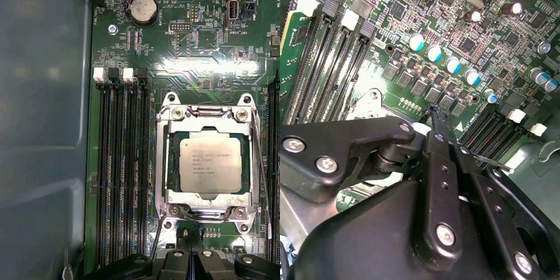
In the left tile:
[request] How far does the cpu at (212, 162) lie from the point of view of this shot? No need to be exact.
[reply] 16 cm.
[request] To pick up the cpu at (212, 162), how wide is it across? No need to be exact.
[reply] 4 cm.
